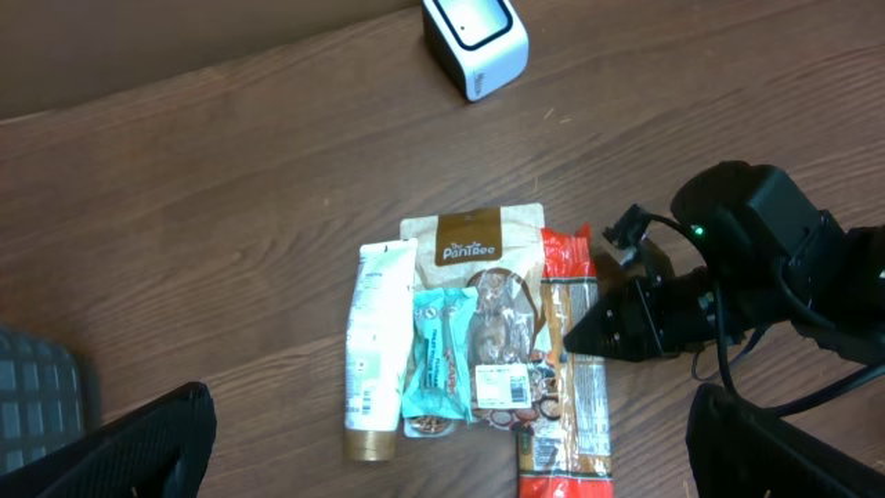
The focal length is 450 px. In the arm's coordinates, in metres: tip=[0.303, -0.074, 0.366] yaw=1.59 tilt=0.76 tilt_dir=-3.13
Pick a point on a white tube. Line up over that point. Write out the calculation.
White tube: pixel (379, 324)
Where the gripper would land: (436, 396)
Error right in the image ≈ -0.059 m
Error up in the image ≈ 0.068 m
Image right, in the arm's axes = (cos(yaw), sin(yaw)) = (cos(1.59), sin(1.59)) = (-0.019, 1.000)
Image up, in the arm's axes = (-sin(yaw), cos(yaw)) = (-1.000, -0.019)
Move = error right × image right + error up × image up = -0.059 × (-0.019, 1.000) + 0.068 × (-1.000, -0.019) = (-0.067, -0.060) m
Target = tip + move = (0.303, -0.074) + (-0.067, -0.060) = (0.236, -0.134) m
Distance to move = √((-0.067)² + (-0.060)²) = 0.090 m
Already lined up (within 0.02 m)? 0.090 ≥ 0.02, so no
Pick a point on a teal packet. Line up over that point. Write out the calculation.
Teal packet: pixel (437, 389)
Where the gripper would land: (436, 396)
Error right in the image ≈ 0.000 m
Error up in the image ≈ 0.007 m
Image right, in the arm's axes = (cos(yaw), sin(yaw)) = (cos(1.59), sin(1.59)) = (-0.019, 1.000)
Image up, in the arm's axes = (-sin(yaw), cos(yaw)) = (-1.000, -0.019)
Move = error right × image right + error up × image up = 0.000 × (-0.019, 1.000) + 0.007 × (-1.000, -0.019) = (-0.007, 0.000) m
Target = tip + move = (0.303, -0.074) + (-0.007, 0.000) = (0.296, -0.074) m
Distance to move = √((-0.007)² + 0.000²) = 0.007 m
Already lined up (within 0.02 m)? 0.007 < 0.02, so yes
